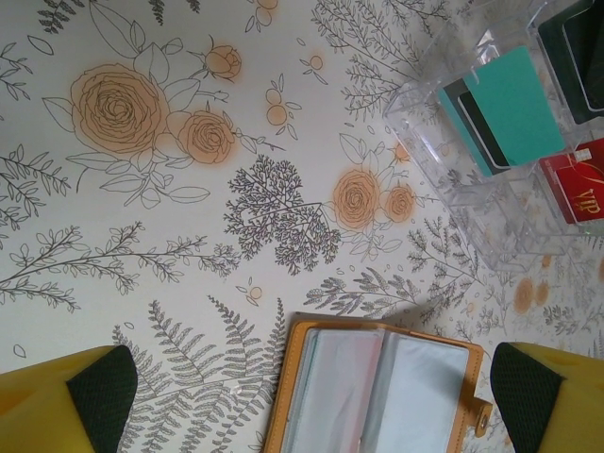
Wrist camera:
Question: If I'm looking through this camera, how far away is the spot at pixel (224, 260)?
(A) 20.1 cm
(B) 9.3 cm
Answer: A

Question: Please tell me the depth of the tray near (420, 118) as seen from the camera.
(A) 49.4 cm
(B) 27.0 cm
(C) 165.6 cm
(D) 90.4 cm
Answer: B

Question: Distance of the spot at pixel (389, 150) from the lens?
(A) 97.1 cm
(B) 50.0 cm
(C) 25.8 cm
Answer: C

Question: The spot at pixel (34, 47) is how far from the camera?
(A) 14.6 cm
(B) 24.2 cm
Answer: A

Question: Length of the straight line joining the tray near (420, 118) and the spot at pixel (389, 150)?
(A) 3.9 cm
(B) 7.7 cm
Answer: A

